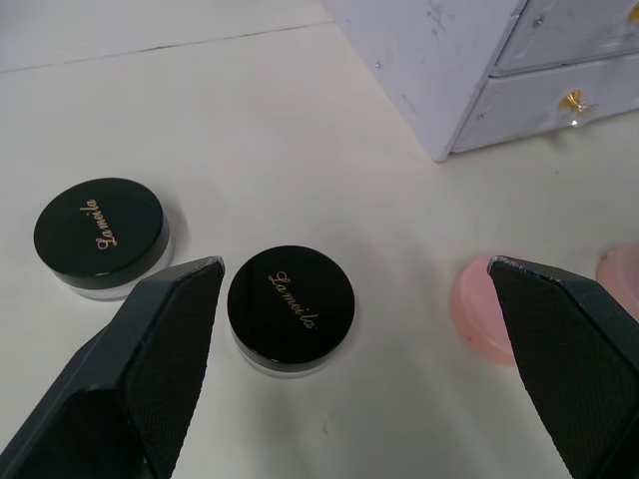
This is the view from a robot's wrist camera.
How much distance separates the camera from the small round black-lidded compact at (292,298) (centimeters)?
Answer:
Around 15.3 centimeters.
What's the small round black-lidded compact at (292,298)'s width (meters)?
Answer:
That'd be about 0.048 meters.
